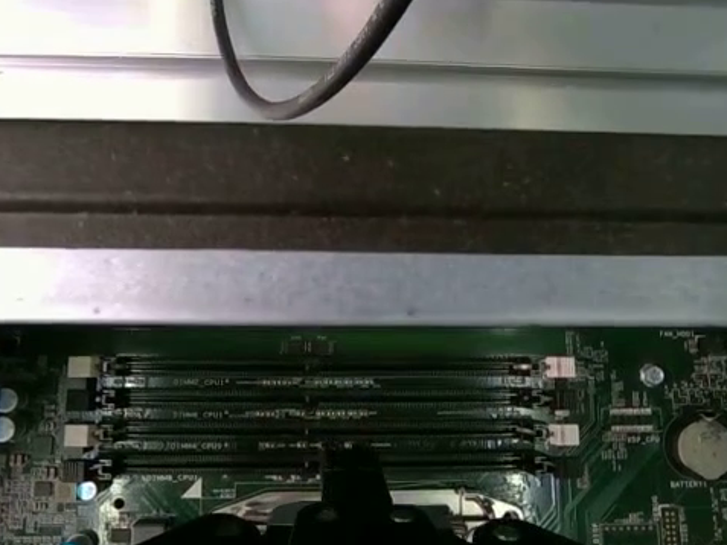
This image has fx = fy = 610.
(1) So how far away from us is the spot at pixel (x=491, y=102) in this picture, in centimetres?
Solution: The z-distance from the camera to the spot at pixel (x=491, y=102) is 25.5 cm.
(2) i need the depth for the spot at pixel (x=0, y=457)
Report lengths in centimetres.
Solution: The camera sees the spot at pixel (x=0, y=457) at a depth of 18.7 cm.
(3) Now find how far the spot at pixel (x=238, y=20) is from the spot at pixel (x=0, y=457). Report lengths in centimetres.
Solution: Measured point to point, the spot at pixel (x=0, y=457) and the spot at pixel (x=238, y=20) are 18.7 cm apart.
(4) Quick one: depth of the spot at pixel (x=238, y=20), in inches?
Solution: The spot at pixel (x=238, y=20) appears at a camera distance of 9.7 in.
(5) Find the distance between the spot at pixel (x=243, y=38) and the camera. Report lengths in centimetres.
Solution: Along the camera's viewing axis, the spot at pixel (x=243, y=38) is 24.4 cm out.
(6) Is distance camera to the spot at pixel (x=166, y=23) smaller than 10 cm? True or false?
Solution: False
